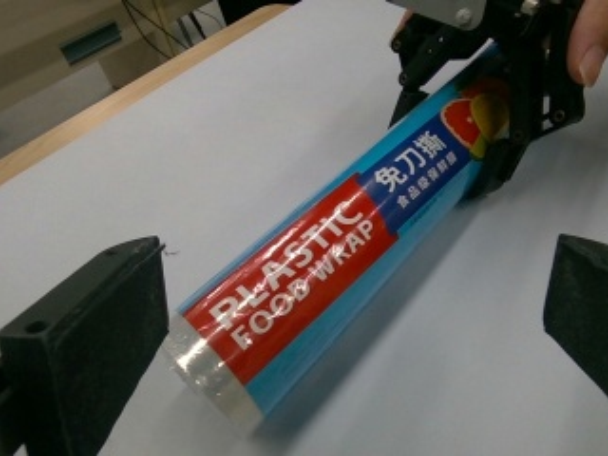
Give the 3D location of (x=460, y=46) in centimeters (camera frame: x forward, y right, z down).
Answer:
(24.0, 9.2, -10.7)

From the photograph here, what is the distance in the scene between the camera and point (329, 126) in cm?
34.6

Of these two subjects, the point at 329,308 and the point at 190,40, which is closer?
the point at 329,308

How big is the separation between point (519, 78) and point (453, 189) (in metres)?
0.068

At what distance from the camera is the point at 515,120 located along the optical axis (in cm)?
22.3

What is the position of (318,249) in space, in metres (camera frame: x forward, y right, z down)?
(0.177, 0.006, 0.009)

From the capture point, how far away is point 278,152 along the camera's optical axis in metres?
0.332

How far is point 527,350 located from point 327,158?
189 millimetres

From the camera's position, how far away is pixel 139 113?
421 mm

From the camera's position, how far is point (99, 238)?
11.58 inches

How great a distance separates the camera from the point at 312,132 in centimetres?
34.4

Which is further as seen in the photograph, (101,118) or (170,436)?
(101,118)

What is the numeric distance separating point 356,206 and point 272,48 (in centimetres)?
35.4

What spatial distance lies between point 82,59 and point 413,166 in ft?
4.537

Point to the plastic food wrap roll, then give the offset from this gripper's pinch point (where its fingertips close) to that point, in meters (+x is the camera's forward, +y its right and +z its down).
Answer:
(335, 251), offset (0.065, 0.002, 0.003)

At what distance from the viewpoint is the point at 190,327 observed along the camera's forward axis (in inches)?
6.10

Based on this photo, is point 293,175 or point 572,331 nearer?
point 572,331

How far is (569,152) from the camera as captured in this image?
0.901 feet
